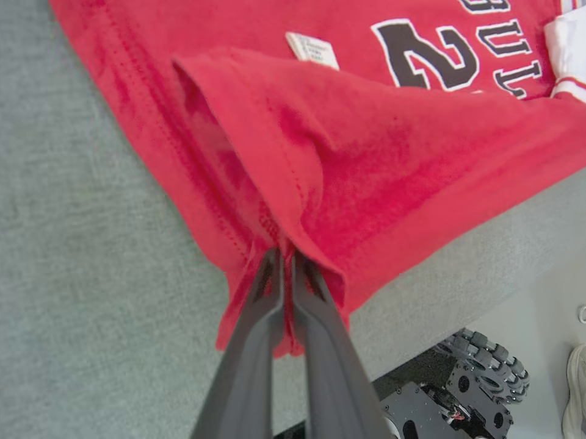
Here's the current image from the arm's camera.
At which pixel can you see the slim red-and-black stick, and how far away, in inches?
no slim red-and-black stick visible

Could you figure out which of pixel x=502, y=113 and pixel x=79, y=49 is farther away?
pixel x=502, y=113

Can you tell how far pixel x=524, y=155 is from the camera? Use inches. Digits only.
7.1

